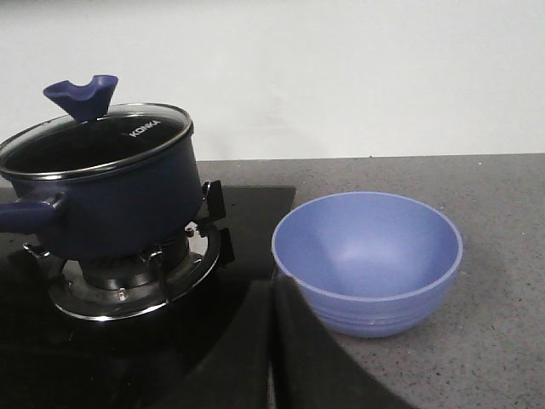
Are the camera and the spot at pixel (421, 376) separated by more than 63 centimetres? No
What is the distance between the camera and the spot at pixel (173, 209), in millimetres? Around 372 millimetres
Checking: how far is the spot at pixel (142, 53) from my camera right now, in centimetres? Around 61.1 centimetres
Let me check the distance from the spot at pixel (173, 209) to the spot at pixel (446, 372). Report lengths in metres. Around 0.254 metres
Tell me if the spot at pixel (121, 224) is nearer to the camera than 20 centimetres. No
